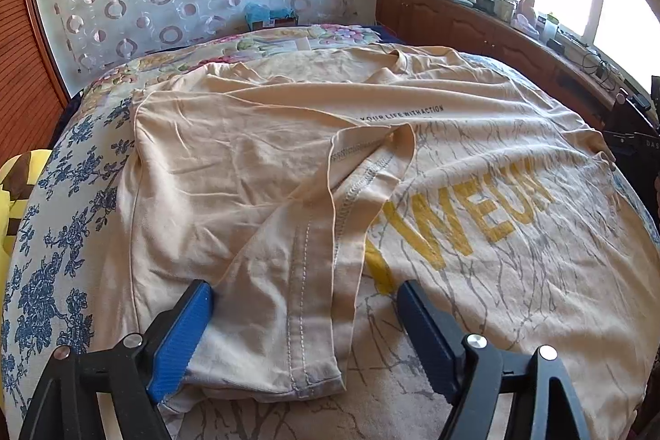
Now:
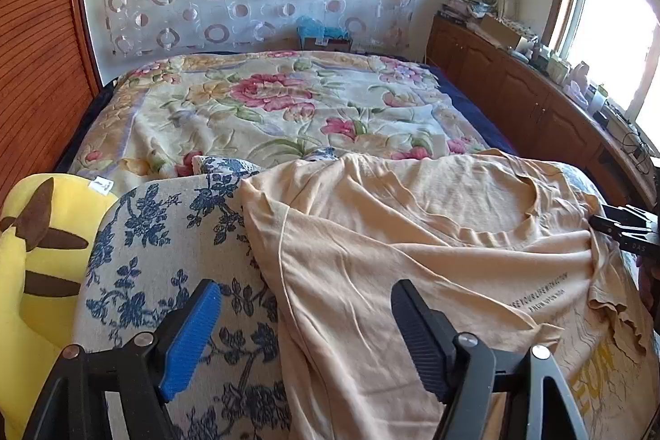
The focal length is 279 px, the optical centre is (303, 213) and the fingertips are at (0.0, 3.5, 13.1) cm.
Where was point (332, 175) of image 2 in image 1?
[196, 75]
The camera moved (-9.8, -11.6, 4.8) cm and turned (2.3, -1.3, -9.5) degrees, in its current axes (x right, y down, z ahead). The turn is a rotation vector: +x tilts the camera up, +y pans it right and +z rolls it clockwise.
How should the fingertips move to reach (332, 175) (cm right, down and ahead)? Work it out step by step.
In image 1: (196, 75)
Lens distortion: too large to triangulate
Depth by eye ≈ 19.3 cm
Right of the camera = (x - centre x) · depth / focal length = (332 - 303) · 19.3 / 279 = 2.0 cm
Down from the camera = (y - centre y) · depth / focal length = (175 - 213) · 19.3 / 279 = -2.6 cm
From the fingertips = (right, down, depth) - fingertips = (2.0, -2.6, 19.3) - (0.0, 3.5, 13.1) = (2.0, -6.1, 6.2) cm
Between the fingers? no
